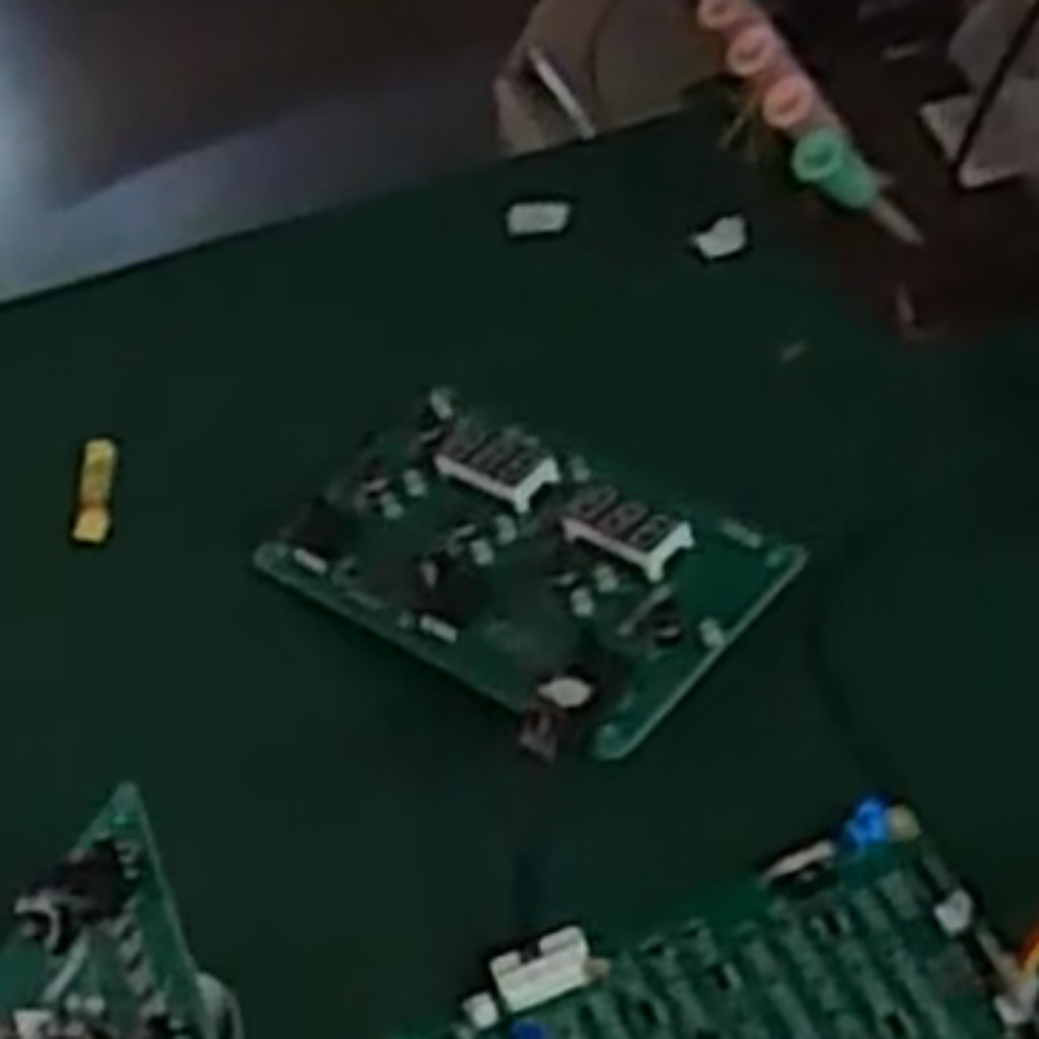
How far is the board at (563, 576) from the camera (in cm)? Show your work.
Endpoints: (362, 447), (710, 673)
True size ≈ 13.6 cm
Apparent size = √((710 − 362)² + (673 − 447)²) = 415 px
Focal length ≈ 2170 px
Distance from the camera = focal length × true size / apparent size = 2170 × 13.6 / 415 = 71.1 cm
